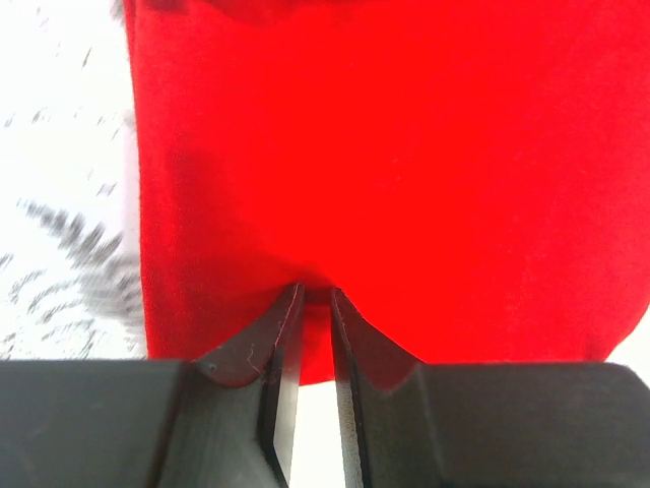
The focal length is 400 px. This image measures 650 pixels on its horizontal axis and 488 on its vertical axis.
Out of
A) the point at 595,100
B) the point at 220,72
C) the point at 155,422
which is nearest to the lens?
the point at 155,422

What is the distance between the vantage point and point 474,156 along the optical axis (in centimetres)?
13.8

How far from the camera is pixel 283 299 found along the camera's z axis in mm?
127

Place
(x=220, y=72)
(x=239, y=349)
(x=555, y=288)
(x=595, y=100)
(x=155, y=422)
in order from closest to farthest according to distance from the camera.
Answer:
(x=155, y=422) → (x=239, y=349) → (x=220, y=72) → (x=595, y=100) → (x=555, y=288)

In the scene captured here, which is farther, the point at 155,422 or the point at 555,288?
the point at 555,288

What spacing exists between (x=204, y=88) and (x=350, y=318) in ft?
0.24

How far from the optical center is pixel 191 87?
108 mm

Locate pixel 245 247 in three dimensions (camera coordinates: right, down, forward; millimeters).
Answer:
(-24, 0, 134)

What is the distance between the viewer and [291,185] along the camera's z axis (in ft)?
0.42

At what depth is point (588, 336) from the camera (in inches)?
7.53

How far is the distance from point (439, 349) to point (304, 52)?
13.1cm

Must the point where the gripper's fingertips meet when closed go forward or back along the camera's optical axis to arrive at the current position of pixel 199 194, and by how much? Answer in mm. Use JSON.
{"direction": "back", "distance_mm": 27}

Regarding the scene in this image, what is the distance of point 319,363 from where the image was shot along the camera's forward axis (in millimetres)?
167

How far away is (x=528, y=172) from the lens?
0.478ft

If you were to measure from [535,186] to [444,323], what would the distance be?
0.07 metres

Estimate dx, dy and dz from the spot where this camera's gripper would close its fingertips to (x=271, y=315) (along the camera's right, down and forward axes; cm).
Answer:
(-1.1, 0.1, -4.0)

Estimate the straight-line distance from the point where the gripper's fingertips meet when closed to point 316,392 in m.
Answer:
0.06

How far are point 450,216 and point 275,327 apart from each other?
8.1 cm

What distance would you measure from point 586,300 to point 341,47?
158 mm

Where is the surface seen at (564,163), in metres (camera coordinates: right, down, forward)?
(0.093, -0.032, 0.148)

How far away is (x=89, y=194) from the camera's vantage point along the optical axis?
0.12 metres

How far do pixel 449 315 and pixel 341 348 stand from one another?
93 mm

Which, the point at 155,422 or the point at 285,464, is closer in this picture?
the point at 155,422

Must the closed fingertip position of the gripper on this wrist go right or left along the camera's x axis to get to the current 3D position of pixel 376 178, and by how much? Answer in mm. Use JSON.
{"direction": "right", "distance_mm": 21}

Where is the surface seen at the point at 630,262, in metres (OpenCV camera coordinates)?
(0.141, 0.007, 0.177)

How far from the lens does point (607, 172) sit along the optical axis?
15.4 centimetres
